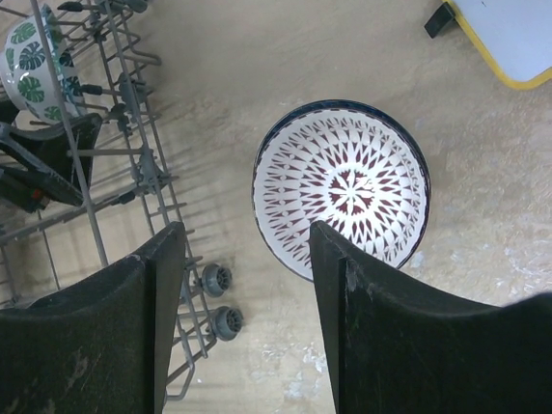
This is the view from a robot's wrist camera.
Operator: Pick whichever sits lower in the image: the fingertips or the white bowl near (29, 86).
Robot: the fingertips
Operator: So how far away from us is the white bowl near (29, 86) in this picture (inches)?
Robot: 12.8
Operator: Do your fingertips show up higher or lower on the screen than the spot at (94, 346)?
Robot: higher
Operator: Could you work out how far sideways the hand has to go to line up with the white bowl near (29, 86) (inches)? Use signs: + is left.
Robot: +7.5
